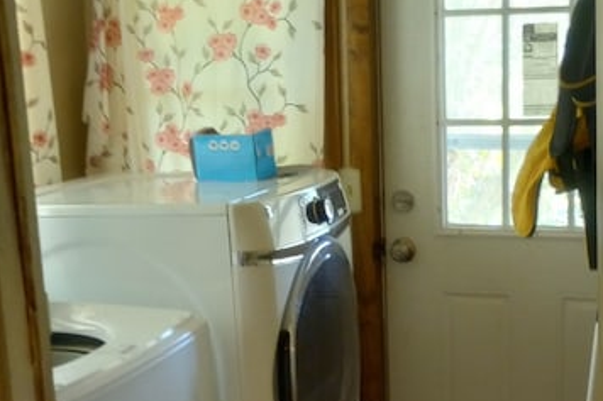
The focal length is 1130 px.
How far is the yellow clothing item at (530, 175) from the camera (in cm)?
208.0
